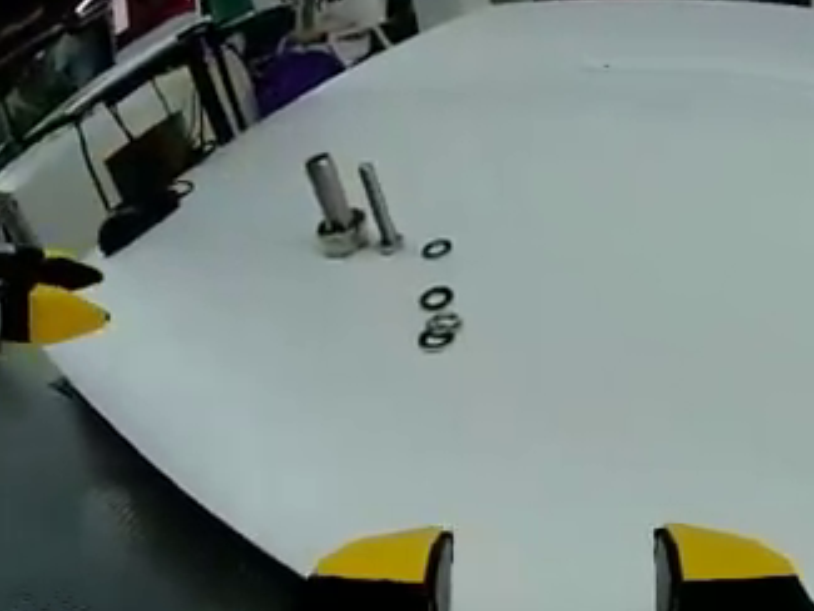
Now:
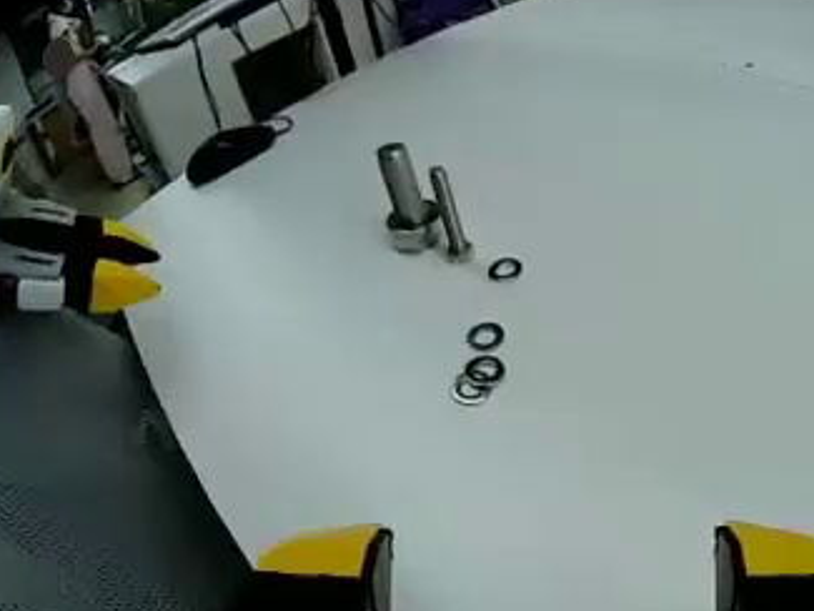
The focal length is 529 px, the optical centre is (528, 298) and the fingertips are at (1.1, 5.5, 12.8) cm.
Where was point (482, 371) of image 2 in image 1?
[441, 325]
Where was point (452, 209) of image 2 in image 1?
[381, 201]
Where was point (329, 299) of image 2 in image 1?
[275, 306]
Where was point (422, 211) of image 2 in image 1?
[349, 216]
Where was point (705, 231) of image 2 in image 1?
[604, 190]
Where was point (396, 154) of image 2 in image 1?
[324, 162]
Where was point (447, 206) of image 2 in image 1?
[376, 200]
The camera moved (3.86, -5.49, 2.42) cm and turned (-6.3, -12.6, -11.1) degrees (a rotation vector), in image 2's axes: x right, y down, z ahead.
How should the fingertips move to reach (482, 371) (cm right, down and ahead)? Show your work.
Match in image 1: (441, 325)
Lens distortion: small
With the camera's turn undone = (441, 325) rotated by (6.3, 12.6, 11.1) degrees = (560, 261)
Parallax in y = 261 - 371 = -110 px
Pixels from centre = 261 - 298 = -37 px
Depth = (focal length * move down - pixels from centre * move ahead) / parallax = (529 * (-5.49) - (-37) * 2.42) / (-110) = (-2904.21 - (-89.54)) / (-110) = -2814.67 / (-110) = 25.6 cm
Right of the camera = (x - centre x) * depth / focal length = (482 - 528) * 25.6 / 529 = -2.2 cm
Down from the camera = (y - centre y) * depth / focal length = (371 - 298) * 25.6 / 529 = 3.5 cm
Offset = (right, down, depth) - fingertips = (-2.2, 3.5, 25.6) - (1.1, 5.5, 12.8) = (-3.3, -2.0, 12.8) cm
Would closing now pinch that exact spot? no
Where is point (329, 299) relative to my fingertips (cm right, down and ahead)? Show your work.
Match in image 1: (275, 306)
Lens distortion: too large to triangulate
Depth ~ 31.0 cm
Right of the camera ~ -12.3 cm
Down from the camera ~ 0.0 cm
Offset = (right, down, depth) - fingertips = (-12.3, 0.0, 31.0) - (1.1, 5.5, 12.8) = (-13.4, -5.5, 18.2) cm
Would closing now pinch that exact spot? no
